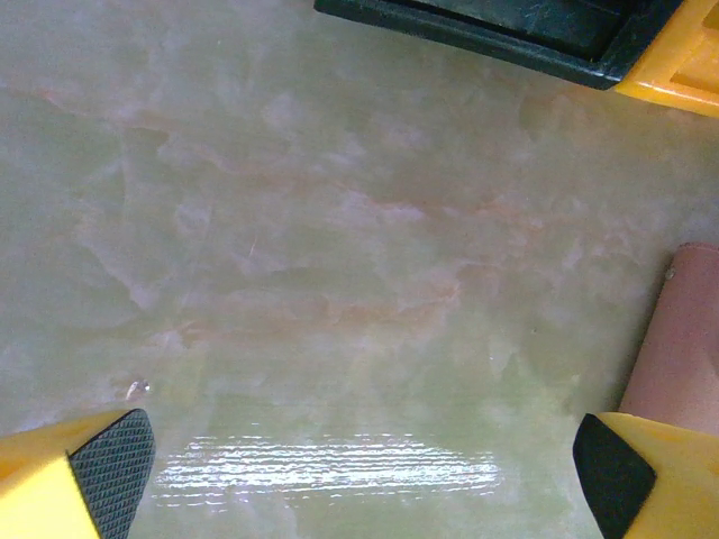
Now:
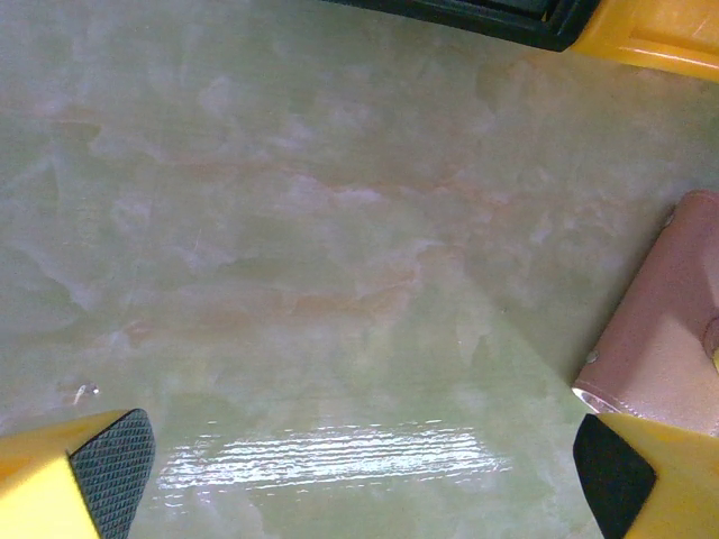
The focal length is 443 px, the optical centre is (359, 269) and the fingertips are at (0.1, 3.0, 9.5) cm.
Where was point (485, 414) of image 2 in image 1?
[512, 429]
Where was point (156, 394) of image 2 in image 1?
[204, 394]
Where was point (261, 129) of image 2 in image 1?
[318, 145]
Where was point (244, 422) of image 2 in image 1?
[285, 426]
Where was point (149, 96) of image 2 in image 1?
[217, 107]
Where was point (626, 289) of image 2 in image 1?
[649, 318]
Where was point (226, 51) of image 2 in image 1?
[291, 69]
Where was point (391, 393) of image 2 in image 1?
[425, 405]
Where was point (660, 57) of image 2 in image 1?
[693, 101]
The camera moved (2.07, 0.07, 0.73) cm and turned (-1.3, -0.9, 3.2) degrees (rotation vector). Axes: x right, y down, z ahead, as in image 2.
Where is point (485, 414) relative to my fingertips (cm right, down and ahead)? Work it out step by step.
Same point in image 1: (512, 429)
Lens distortion: small
Without the rotation = (512, 429) rotated by (1.3, 0.9, -3.2) degrees = (527, 410)
Disparity in x = 527 - 485 = 42 px
Pixels from centre = 527 - 359 = 168 px
Depth = (focal length · move right - pixels from centre · move ahead) / disparity = (443 · 2.07 - 168 · 0.73) / 42 = (917.01 - 122.64) / 42 = 794.37 / 42 = 18.9 cm
Right of the camera = (x - centre x) · depth / focal length = (485 - 359) · 18.9 / 443 = 5.4 cm
Down from the camera = (y - centre y) · depth / focal length = (414 - 269) · 18.9 / 443 = 6.2 cm
Offset = (right, down, depth) - fingertips = (5.4, 6.2, 18.9) - (0.1, 3.0, 9.5) = (5.3, 3.2, 9.4) cm
Between the fingers? no
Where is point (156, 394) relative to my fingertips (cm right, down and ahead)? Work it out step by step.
Same point in image 1: (204, 394)
Lens distortion: small
Without the rotation = (204, 394) rotated by (1.3, 0.9, -3.2) degrees = (220, 391)
Disparity in x = 220 - 156 = 64 px
Pixels from centre = 220 - 359 = -139 px
Depth = (focal length · move right - pixels from centre · move ahead) / disparity = (443 · 2.07 - (-139) · 0.73) / 64 = (917.01 - (-101.47)) / 64 = 1018.48 / 64 = 15.9 cm
Right of the camera ≈ -7.4 cm
Down from the camera ≈ 4.6 cm
Offset = (right, down, depth) - fingertips = (-7.4, 4.6, 15.9) - (0.1, 3.0, 9.5) = (-7.5, 1.6, 6.4) cm
Between the fingers? no
